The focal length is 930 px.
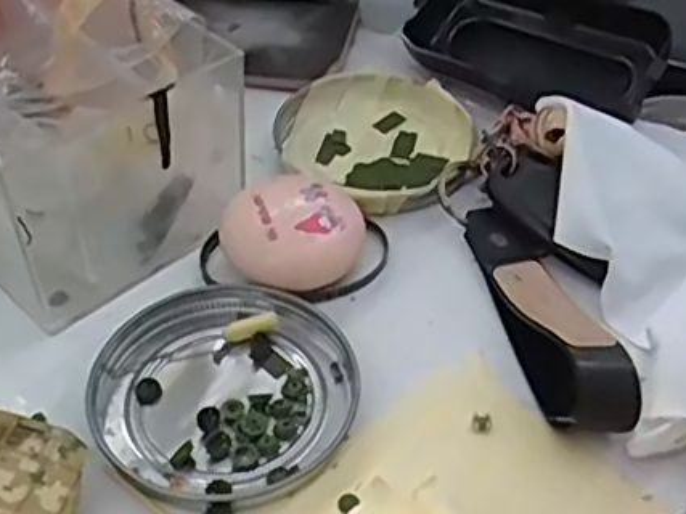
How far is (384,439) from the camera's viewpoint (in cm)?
28.2

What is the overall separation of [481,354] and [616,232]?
6.6 centimetres

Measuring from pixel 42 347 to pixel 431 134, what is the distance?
17.5 cm

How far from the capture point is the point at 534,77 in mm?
417

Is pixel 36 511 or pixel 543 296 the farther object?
pixel 543 296

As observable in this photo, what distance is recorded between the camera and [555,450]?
278 millimetres

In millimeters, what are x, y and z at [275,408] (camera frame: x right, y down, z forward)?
(-21, 46, 285)

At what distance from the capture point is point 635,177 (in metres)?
0.342

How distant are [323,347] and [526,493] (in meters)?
0.080

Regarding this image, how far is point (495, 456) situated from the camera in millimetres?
277

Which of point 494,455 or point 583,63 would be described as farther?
point 583,63

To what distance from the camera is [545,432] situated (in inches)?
11.08

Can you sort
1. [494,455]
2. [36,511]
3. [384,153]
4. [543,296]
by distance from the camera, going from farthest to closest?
[384,153] > [543,296] > [494,455] > [36,511]

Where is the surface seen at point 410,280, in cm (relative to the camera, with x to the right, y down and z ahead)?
(2.4, 0.8, 32.9)

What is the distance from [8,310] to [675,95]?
27.7 centimetres

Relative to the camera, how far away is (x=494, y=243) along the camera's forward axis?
33.3 centimetres

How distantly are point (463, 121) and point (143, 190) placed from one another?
0.138 meters

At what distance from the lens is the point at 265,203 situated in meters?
0.319

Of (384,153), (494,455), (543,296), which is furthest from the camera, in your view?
(384,153)

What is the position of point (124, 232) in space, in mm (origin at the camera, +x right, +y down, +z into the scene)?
(-75, -9, 322)

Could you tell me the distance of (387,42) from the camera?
0.428 metres

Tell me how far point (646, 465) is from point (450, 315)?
0.080m

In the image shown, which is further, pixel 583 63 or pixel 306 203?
pixel 583 63
